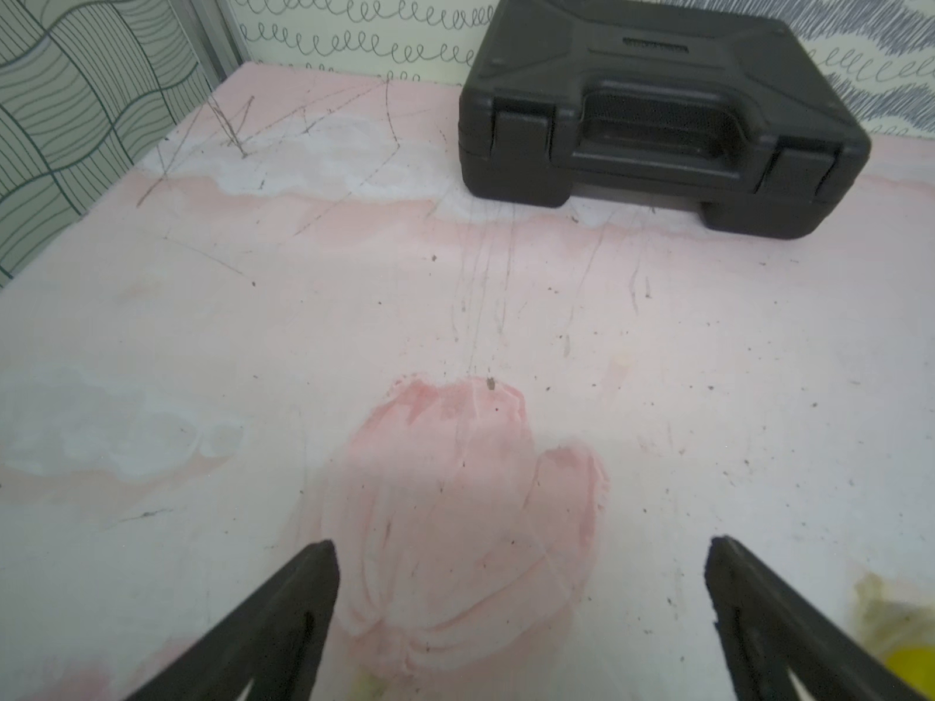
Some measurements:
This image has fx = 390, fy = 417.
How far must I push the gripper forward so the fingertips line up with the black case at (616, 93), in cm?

Roughly 21.2 cm.

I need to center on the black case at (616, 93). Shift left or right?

I'd say right.

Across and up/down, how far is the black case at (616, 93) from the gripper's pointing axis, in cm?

Move 5.7 cm to the right and 10.5 cm up.

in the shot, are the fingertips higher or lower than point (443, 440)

The fingertips are lower in the shot.

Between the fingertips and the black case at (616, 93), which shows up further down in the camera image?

In the camera image, the fingertips appear further down.

